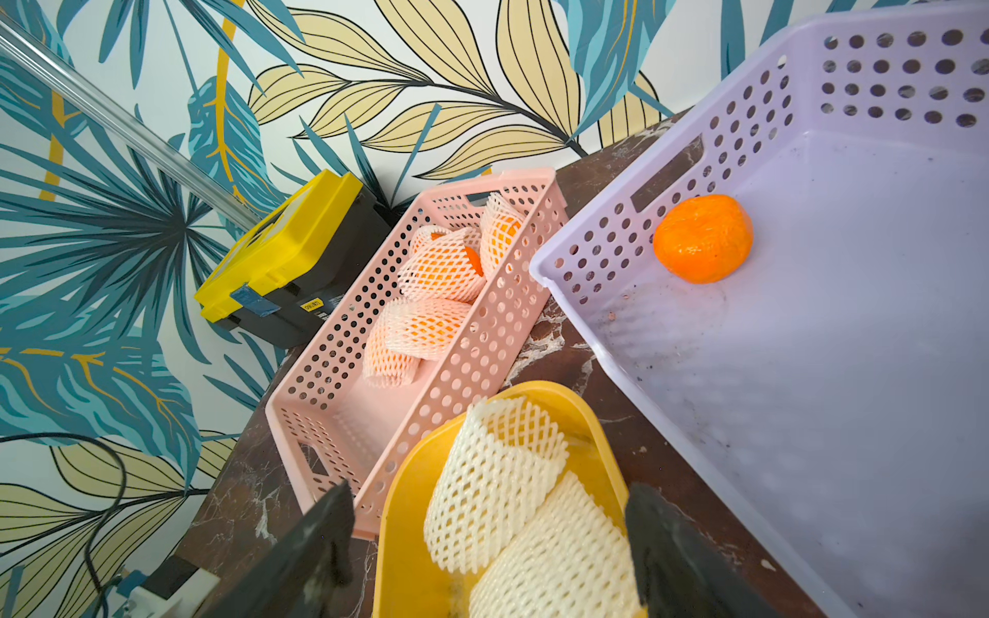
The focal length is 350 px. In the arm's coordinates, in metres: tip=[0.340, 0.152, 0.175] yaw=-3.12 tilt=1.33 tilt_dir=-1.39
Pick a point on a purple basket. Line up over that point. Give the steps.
Purple basket: at (855, 375)
Going straight down, the gripper lands at: (654, 600)
Gap right in the picture: about 0.137 m
Gap up in the picture: about 0.079 m
Picture right, in the arm's axes = (cos(yaw), sin(yaw)) = (cos(-3.12), sin(-3.12)) = (-1.000, -0.022)
Picture up, in the arm's axes = (-sin(yaw), cos(yaw)) = (0.022, -1.000)
Move = gap right * picture right + gap up * picture up = 0.137 * (-1.000, -0.022) + 0.079 * (0.022, -1.000) = (-0.135, -0.082) m
Target = tip + move = (0.340, 0.152) + (-0.135, -0.082) = (0.205, 0.070) m
Distance to move = sqrt((-0.135)^2 + (-0.082)^2) = 0.158 m
Already lined up (within 0.02 m)? 0.158 >= 0.02, so no
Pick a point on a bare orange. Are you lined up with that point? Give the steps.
Bare orange: at (702, 239)
Going straight down, the gripper lands at: (654, 600)
Gap right in the picture: about 0.106 m
Gap up in the picture: about 0.171 m
Picture right, in the arm's axes = (cos(yaw), sin(yaw)) = (cos(-3.12), sin(-3.12)) = (-1.000, -0.022)
Picture up, in the arm's axes = (-sin(yaw), cos(yaw)) = (0.022, -1.000)
Move = gap right * picture right + gap up * picture up = 0.106 * (-1.000, -0.022) + 0.171 * (0.022, -1.000) = (-0.102, -0.173) m
Target = tip + move = (0.340, 0.152) + (-0.102, -0.173) = (0.238, -0.021) m
Distance to move = sqrt((-0.102)^2 + (-0.173)^2) = 0.201 m
Lined up (within 0.02 m)? 0.201 >= 0.02, so no
